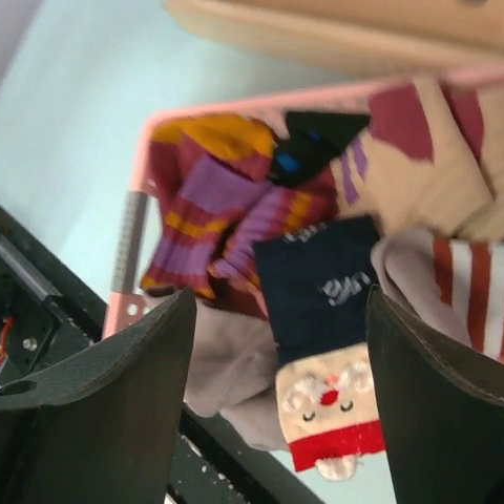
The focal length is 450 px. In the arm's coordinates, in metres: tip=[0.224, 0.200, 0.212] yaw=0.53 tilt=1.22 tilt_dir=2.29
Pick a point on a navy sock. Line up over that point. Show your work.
Navy sock: at (321, 289)
Spot straight below the gripper: (407, 344)
Error right in the image ~ -0.032 m
Error up in the image ~ 0.028 m
Image right, in the arm's axes = (cos(yaw), sin(yaw)) = (cos(0.53), sin(0.53)) = (0.863, 0.506)
Image up, in the arm's axes = (-sin(yaw), cos(yaw)) = (-0.506, 0.863)
Move = error right * image right + error up * image up = -0.032 * (0.863, 0.506) + 0.028 * (-0.506, 0.863) = (-0.042, 0.008) m
New position = tip + move = (0.224, 0.200) + (-0.042, 0.008) = (0.182, 0.208) m
Distance to move = sqrt((-0.042)**2 + 0.008**2) = 0.043 m
Lined up already (within 0.02 m)? 0.043 >= 0.02, so no
